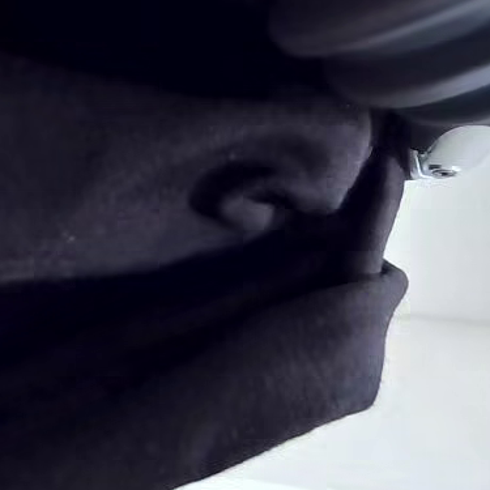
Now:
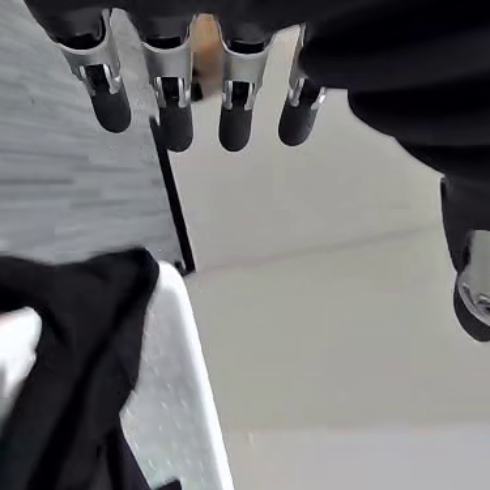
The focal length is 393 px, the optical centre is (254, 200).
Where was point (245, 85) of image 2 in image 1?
moved
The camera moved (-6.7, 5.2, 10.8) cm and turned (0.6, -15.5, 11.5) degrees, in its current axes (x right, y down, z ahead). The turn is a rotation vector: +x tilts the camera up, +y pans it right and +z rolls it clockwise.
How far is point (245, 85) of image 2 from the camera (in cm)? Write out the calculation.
Same point in image 1: it moved, so can't triangulate
Estimated depth: about 16.7 cm
